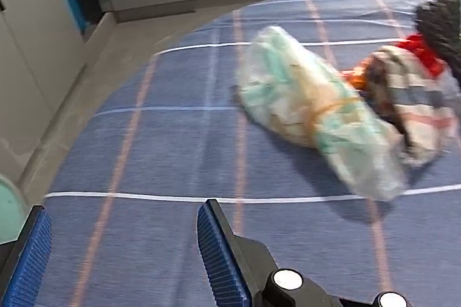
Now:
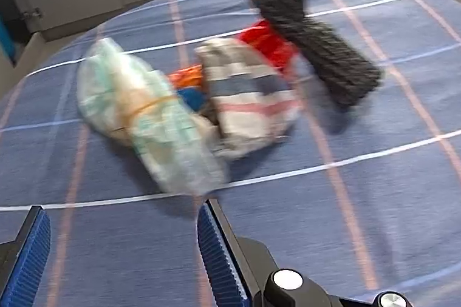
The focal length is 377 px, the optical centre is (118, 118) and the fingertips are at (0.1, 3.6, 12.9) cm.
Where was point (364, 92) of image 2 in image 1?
out of view
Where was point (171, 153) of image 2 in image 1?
[365, 156]
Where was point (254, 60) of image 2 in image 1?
[423, 73]
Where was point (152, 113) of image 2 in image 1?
[338, 113]
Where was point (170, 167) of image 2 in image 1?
[361, 170]
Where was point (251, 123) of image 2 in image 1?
[427, 135]
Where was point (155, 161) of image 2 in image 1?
[342, 161]
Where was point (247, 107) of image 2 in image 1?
[424, 118]
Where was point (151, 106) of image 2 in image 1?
[338, 105]
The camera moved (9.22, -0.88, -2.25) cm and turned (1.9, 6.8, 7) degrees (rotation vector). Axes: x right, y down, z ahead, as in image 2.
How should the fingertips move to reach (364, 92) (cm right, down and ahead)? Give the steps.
In image 1: out of view, so can't triangulate
Depth by eye ≈ 21.4 cm
Right of the camera ≈ 16.6 cm
Down from the camera ≈ -1.8 cm
From the fingertips = (right, down, depth) − fingertips = (16.6, -1.8, 21.4) − (0.1, 3.6, 12.9) = (16.5, -5.4, 8.5) cm
Would the fingertips close on that exact spot? no
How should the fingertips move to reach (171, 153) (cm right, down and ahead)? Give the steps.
In image 1: (365, 156)
Lens distortion: too large to triangulate
Depth by eye ≈ 22.4 cm
Right of the camera = (x − centre x) × depth ÷ focal length = (171 − 118) × 22.4 ÷ 377 = 3.1 cm
Down from the camera = (y − centre y) × depth ÷ focal length = (153 − 118) × 22.4 ÷ 377 = 2.1 cm
From the fingertips = (right, down, depth) − fingertips = (3.1, 2.1, 22.4) − (0.1, 3.6, 12.9) = (3.0, -1.5, 9.5) cm
Would the fingertips close on that exact spot? no
